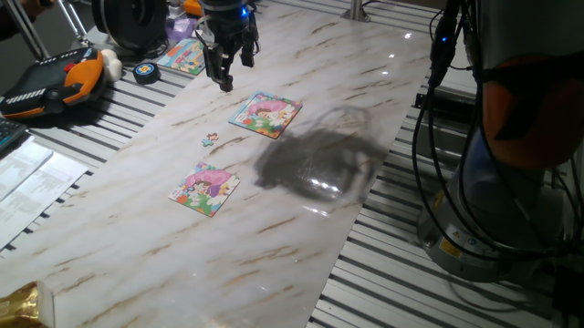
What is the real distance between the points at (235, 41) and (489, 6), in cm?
43.1
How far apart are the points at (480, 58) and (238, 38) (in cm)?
43.3
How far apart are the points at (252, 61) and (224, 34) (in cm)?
13.1
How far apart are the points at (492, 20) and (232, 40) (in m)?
0.437
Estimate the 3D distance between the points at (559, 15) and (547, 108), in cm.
9.7
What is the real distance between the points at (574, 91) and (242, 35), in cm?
52.7
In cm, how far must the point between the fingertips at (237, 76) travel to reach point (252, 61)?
4.5
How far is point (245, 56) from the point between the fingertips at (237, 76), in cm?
4.7
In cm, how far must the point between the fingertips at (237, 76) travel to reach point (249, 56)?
4.8
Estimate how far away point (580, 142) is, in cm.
46.8
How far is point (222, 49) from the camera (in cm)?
74.2
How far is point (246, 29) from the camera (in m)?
0.815
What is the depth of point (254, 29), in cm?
80.9
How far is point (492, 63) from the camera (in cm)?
48.2
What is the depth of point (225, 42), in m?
0.738
